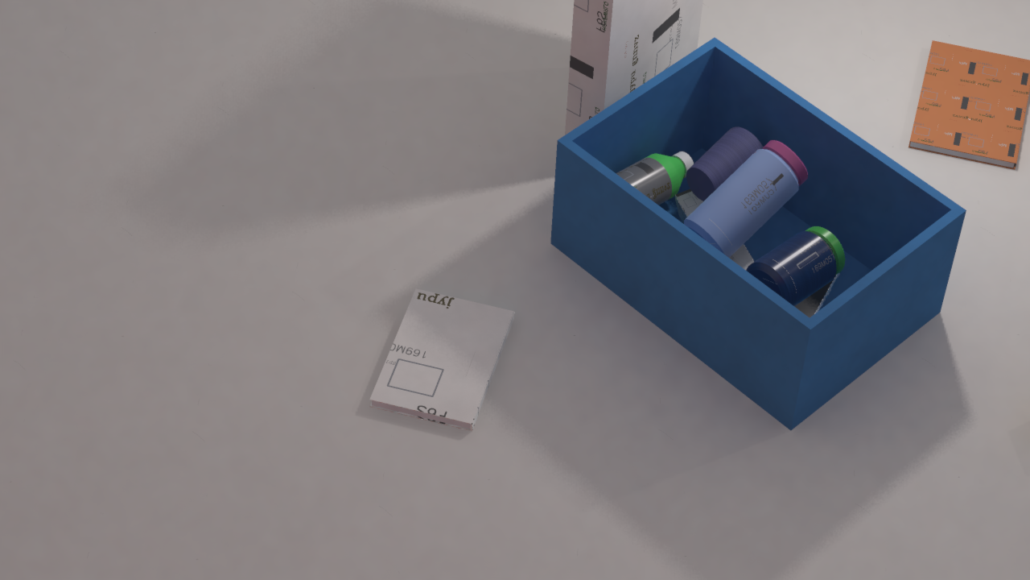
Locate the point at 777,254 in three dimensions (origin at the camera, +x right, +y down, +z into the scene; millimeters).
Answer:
(287, -39, 2539)

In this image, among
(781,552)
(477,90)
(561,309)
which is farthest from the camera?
(477,90)

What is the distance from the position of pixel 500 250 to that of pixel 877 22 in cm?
64.6

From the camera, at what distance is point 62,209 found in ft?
9.02

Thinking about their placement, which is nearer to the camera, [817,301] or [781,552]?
[781,552]

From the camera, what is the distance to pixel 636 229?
101.71 inches

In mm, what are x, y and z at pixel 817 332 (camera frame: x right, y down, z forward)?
(319, 45, 2452)

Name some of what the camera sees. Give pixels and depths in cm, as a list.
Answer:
- jar [748,197]: 259.6 cm

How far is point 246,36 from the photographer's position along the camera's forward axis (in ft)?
9.72

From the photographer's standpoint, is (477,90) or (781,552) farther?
(477,90)

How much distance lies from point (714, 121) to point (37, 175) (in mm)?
817

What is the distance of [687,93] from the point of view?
2742mm

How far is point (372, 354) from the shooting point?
261.4 centimetres

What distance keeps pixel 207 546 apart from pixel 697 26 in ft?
3.01

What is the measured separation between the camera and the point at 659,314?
2.64m

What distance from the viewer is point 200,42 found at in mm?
2952

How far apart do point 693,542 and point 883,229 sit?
18.16 inches

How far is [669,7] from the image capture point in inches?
108.81
